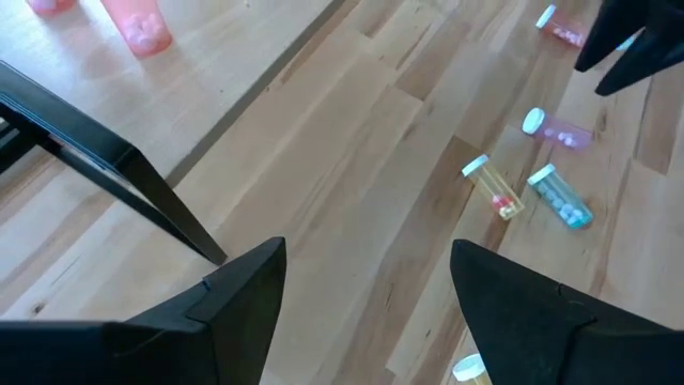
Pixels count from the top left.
Figure out the depth difference between the spot at (332, 160) and the closer spot at (397, 369)
Give it in metres. A rough figure will do. Number only.
Answer:
0.05
In terms of depth, which comes first from the camera: the spot at (628, 129) or the spot at (494, 245)?
Answer:
spot at (494, 245)
Is the spot at (107, 193) more distant from the camera than 0.72 meters?
Answer:
No
